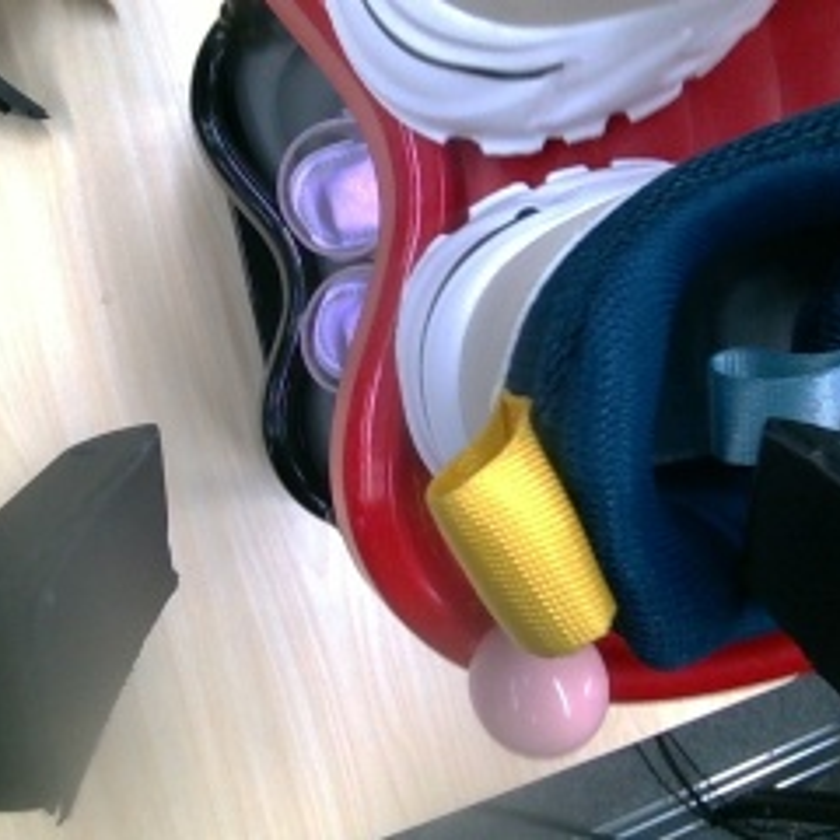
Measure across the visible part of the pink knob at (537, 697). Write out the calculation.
True size ≈ 3.0 cm
Opposite edges: (471, 683), (608, 713)
Apparent size = √((608 − 471)² + (713 − 683)²) = 140 px
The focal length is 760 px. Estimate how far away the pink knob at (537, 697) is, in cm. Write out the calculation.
Depth = focal length × true size ÷ apparent size = 760 × 3.0 ÷ 140 = 16.3 cm
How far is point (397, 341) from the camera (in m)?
0.181
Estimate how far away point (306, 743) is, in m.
0.506
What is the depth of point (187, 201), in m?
0.471
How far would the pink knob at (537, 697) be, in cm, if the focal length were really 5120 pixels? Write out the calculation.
Depth = focal length × true size ÷ apparent size = 5120 × 3.0 ÷ 140 = 109.7 cm
